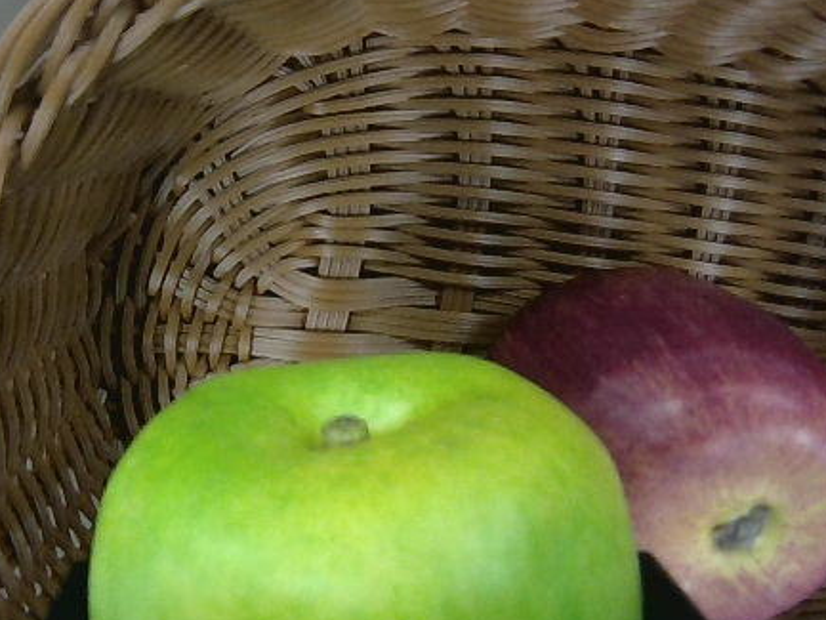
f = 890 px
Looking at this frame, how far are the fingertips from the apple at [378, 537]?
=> I estimate 45 millimetres.
